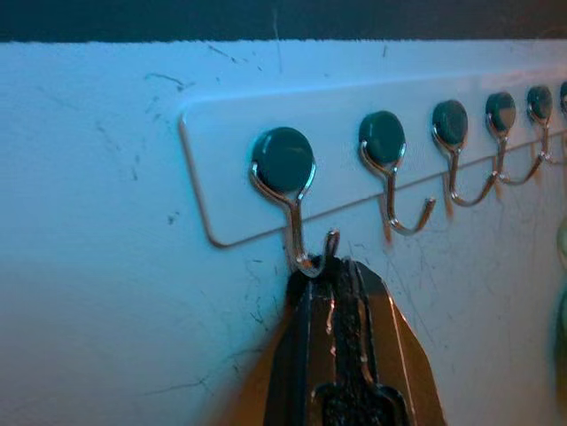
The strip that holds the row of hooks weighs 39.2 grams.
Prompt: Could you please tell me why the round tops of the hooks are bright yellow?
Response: The round tops of the hooks are actually dark green, not bright yellow.

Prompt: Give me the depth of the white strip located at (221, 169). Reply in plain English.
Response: Roughly 94 millimetres.

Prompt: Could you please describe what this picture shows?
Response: A dark gripper is close to the nearest of several metal hooks with dark green round tops, which are mounted in a row on a pale strip against a scuffed, light-coloured surface.

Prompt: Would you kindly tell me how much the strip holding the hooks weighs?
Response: 39.2 grams

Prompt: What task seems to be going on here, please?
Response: Possibly gripping or reaching for a hook

